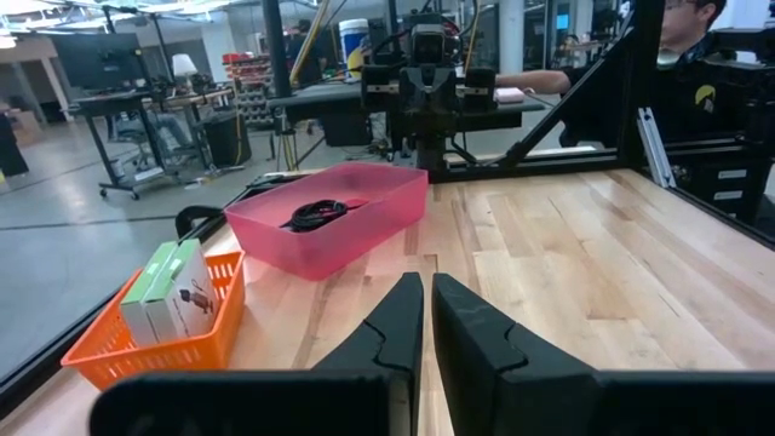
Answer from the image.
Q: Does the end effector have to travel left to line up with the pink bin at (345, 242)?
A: Yes
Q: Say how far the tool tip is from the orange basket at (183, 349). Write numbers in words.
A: Eleven inches
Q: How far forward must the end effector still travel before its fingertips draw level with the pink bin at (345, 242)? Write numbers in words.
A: Thirteen inches
